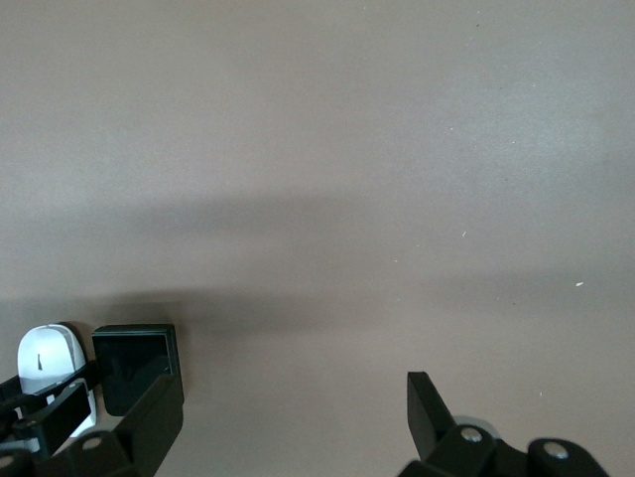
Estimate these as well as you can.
Depth estimate for the phone at <137, 366>, please.
Answer:
13.4 inches
Let me know the depth of point <407, 115>.
Answer:
11.7 inches
Depth to point <147, 377>, please.
Answer:
13.4 inches
What's the distance from my viewpoint to point <82, 431>?
Answer:
13.9 inches
I want to know how far point <522, 239> is from the camera.
Answer:
11.9 inches
Quick one: depth of point <167, 329>?
Answer:
13.3 inches
Depth estimate for point <162, 94>, please.
Answer:
12.4 inches
